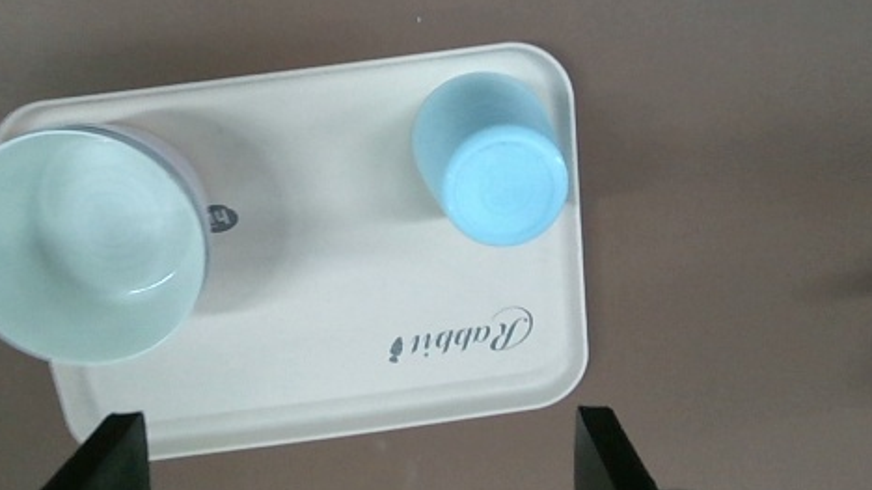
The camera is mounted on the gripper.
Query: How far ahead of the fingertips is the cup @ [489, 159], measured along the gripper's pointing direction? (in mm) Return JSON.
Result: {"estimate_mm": 150}
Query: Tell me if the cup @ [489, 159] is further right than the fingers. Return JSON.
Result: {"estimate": true}
